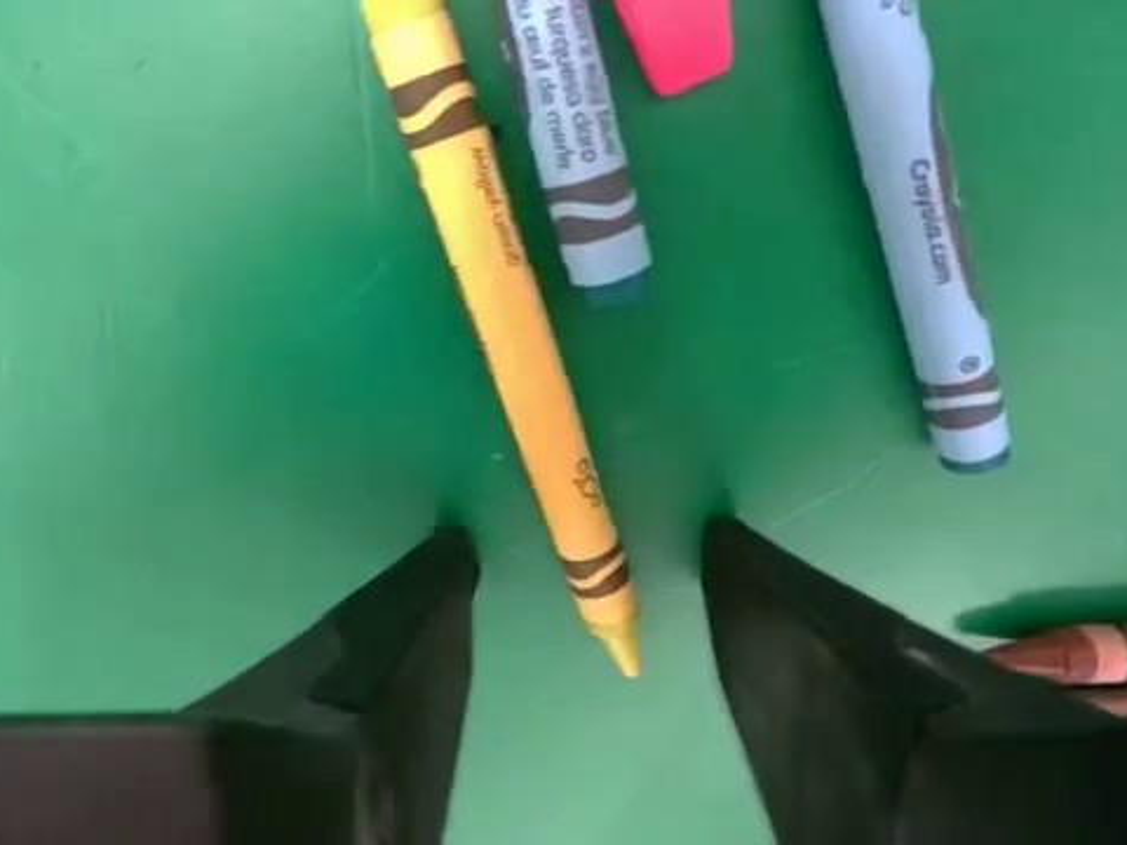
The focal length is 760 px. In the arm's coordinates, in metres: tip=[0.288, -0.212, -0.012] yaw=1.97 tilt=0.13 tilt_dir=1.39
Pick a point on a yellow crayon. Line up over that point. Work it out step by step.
Yellow crayon: at (498, 280)
Going straight down, the gripper lands at: (587, 560)
Offset right in the image ≈ -0.012 m
Offset up in the image ≈ 0.043 m
Image right, in the arm's axes = (cos(yaw), sin(yaw)) = (cos(1.97), sin(1.97)) = (-0.389, 0.921)
Image up, in the arm's axes = (-sin(yaw), cos(yaw)) = (-0.921, -0.389)
Move = offset right × image right + offset up × image up = -0.012 × (-0.389, 0.921) + 0.043 × (-0.921, -0.389) = (-0.035, -0.028) m
Target = tip + move = (0.288, -0.212) + (-0.035, -0.028) = (0.253, -0.240) m
Length of the move = √((-0.035)² + (-0.028)²) = 0.045 m
Lined up already (within 0.02 m)? 0.045 ≥ 0.02, so no
